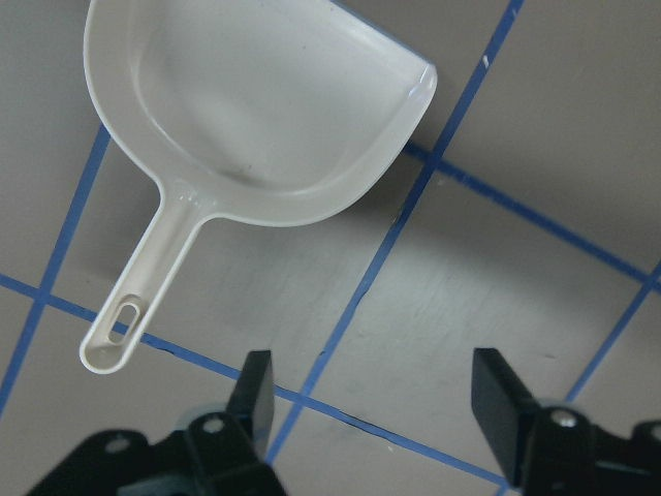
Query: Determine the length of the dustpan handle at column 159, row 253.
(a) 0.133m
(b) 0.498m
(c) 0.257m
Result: a
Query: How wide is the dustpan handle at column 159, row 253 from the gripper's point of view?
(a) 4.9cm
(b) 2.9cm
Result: b
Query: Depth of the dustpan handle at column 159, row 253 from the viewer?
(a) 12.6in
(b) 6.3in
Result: a
